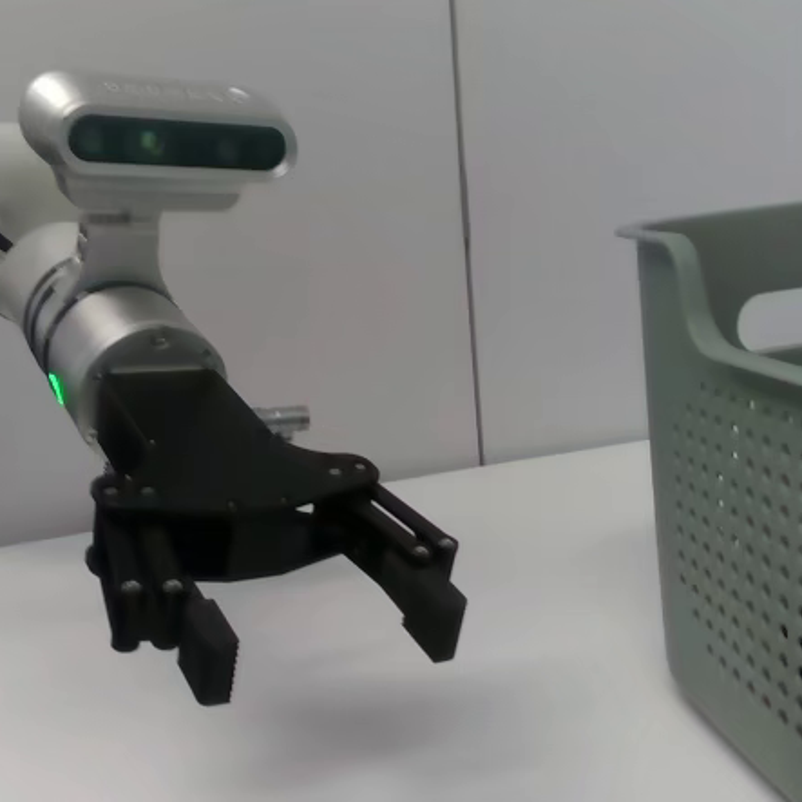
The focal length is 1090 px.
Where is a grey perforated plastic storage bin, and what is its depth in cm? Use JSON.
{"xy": [770, 444], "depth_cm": 35.7}
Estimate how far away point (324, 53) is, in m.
0.752
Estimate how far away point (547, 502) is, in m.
0.727
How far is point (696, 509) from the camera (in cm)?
41.6
